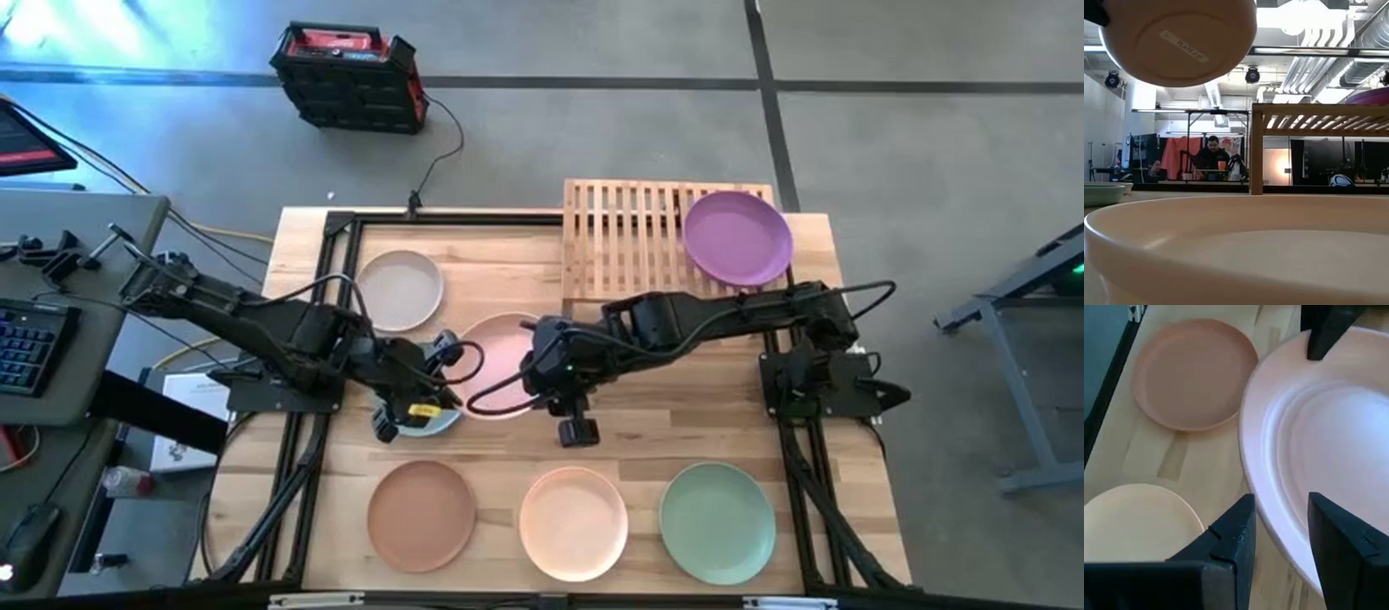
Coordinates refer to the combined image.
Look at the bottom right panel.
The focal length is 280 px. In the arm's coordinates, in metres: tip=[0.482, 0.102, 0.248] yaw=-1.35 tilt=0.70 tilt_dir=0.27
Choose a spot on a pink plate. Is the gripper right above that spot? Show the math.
Pink plate: pixel (1379, 449)
Going straight down, the gripper lands at: (1280, 514)
Offset right in the picture ≈ 0.069 m
Offset up in the picture ≈ 0.048 m
Picture right, in the arm's axes = (cos(yaw), sin(yaw)) = (cos(-1.35), sin(-1.35)) = (0.219, -0.976)
Picture up, in the arm's axes = (-sin(yaw), cos(yaw)) = (0.976, 0.219)
Move = offset right × picture right + offset up × picture up = 0.069 × (0.219, -0.976) + 0.048 × (0.976, 0.219) = (0.062, -0.057) m
Goal = tip + move = (0.482, 0.102) + (0.062, -0.057) = (0.544, 0.045) m
Length of the move = √(0.062² + (-0.057)²) = 0.084 m
Lined up (within 0.02 m)? 0.084 ≥ 0.02, so no
